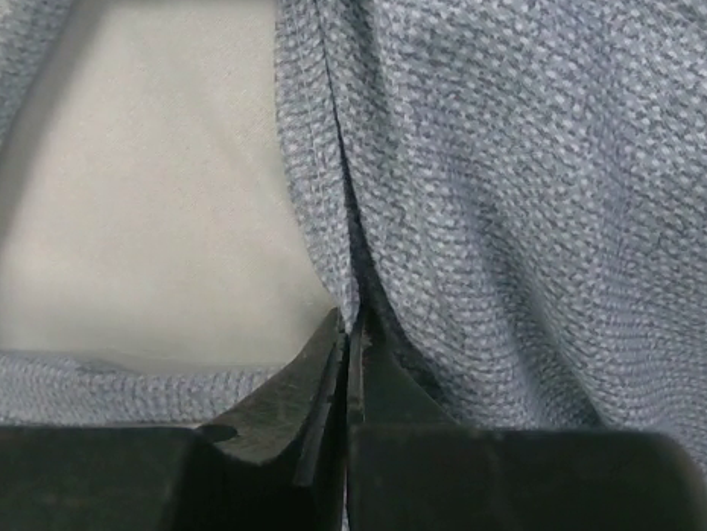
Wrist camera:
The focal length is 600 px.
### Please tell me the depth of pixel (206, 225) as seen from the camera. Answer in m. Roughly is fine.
about 0.14 m

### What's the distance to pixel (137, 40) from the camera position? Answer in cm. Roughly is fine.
about 13 cm

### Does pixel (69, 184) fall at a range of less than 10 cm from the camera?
no

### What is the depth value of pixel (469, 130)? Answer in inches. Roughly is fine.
about 4 in

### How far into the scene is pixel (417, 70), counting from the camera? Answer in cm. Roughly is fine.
about 11 cm

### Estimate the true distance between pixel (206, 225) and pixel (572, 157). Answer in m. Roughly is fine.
about 0.08 m

